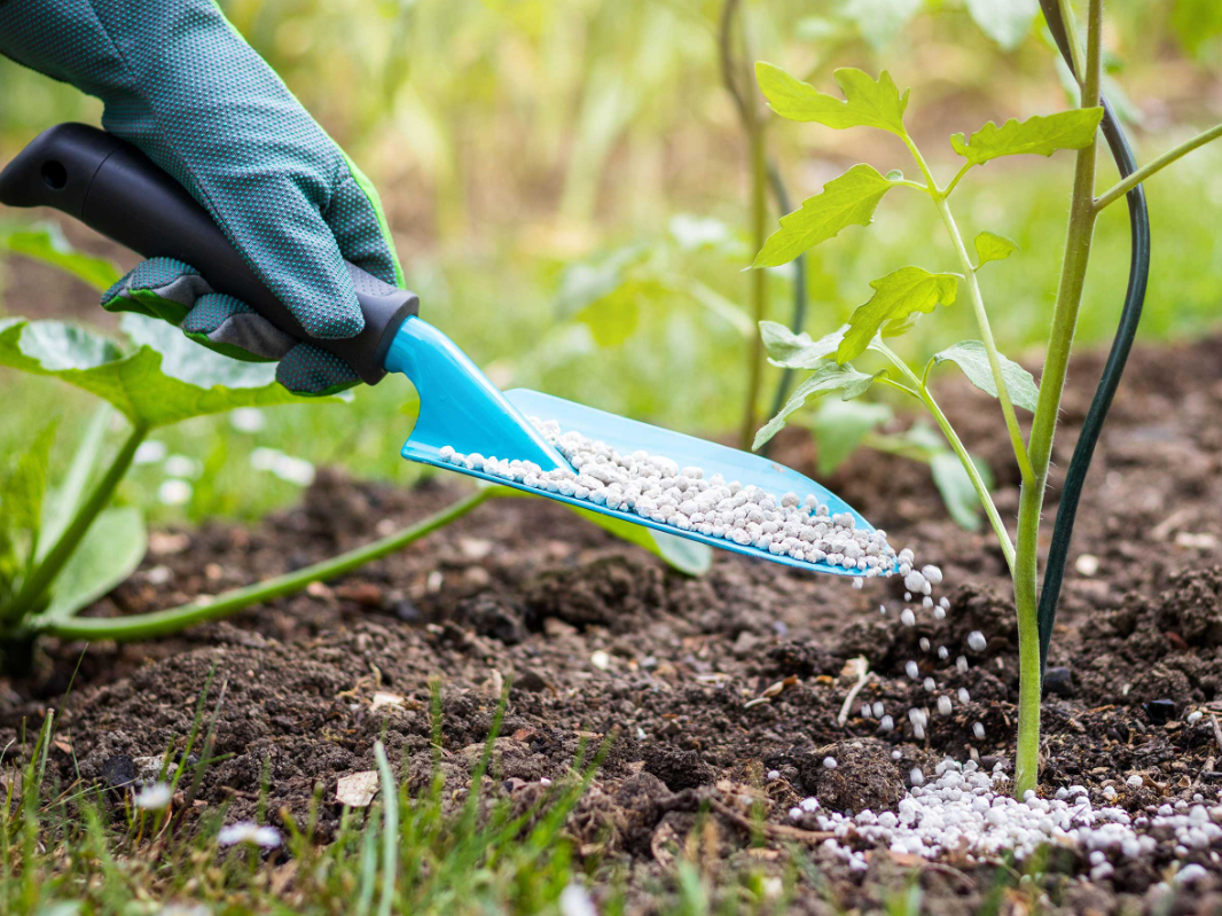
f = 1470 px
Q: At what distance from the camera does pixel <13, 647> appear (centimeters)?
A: Roughly 59.9 cm.
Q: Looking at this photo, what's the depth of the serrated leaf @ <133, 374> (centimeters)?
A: Roughly 55.2 cm.
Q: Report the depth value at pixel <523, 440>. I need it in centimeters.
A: I'd say 51.9 cm.
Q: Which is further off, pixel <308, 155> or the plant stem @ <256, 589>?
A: I think the plant stem @ <256, 589>.
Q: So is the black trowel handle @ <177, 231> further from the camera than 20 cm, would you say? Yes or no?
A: Yes
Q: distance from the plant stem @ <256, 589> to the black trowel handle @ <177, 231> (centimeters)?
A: Approximately 15.6 cm.
